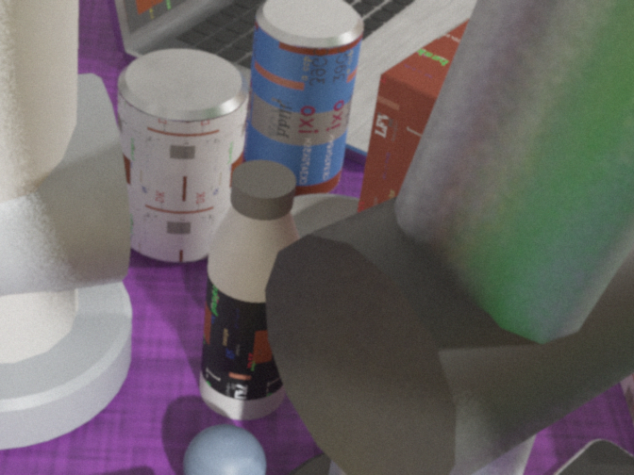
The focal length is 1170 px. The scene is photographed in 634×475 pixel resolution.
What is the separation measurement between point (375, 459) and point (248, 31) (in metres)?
0.559

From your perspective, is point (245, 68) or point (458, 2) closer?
point (245, 68)

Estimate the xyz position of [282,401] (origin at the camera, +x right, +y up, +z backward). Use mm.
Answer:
(-18, -88, -624)

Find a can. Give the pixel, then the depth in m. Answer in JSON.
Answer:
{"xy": [179, 149], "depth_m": 0.645}

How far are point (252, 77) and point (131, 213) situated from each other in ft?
0.387

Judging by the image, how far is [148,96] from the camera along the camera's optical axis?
0.640m

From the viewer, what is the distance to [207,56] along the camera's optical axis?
681mm

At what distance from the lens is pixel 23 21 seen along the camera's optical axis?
1.457ft

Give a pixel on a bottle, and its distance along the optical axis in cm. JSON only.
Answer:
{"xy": [240, 292], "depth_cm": 55.6}

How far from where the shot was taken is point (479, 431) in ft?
1.224

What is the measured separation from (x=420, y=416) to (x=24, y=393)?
255 millimetres

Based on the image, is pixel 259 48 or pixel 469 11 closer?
pixel 259 48

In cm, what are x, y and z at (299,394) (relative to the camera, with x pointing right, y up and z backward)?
(-0.6, -5.8, -43.3)

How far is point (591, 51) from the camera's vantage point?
298 millimetres

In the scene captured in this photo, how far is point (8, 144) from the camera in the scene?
486 millimetres

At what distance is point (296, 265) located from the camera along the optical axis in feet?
1.326

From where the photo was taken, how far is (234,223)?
54.6 cm

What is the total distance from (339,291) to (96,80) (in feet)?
0.709
